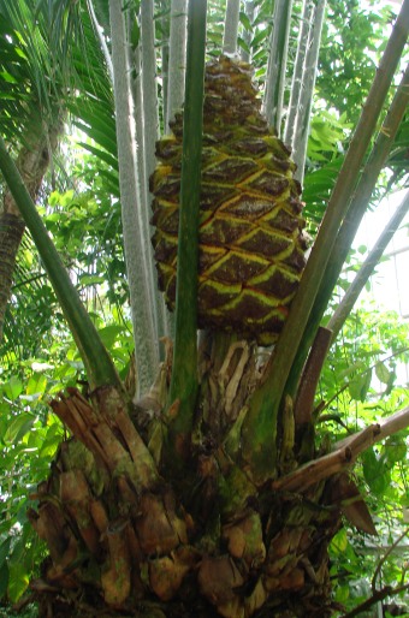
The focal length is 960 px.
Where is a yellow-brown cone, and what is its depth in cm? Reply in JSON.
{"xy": [235, 211], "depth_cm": 129.3}
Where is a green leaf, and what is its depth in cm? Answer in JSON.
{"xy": [374, 473], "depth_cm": 163.9}
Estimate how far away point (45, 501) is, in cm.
122.9
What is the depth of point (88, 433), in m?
1.201
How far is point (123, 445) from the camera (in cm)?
121.5
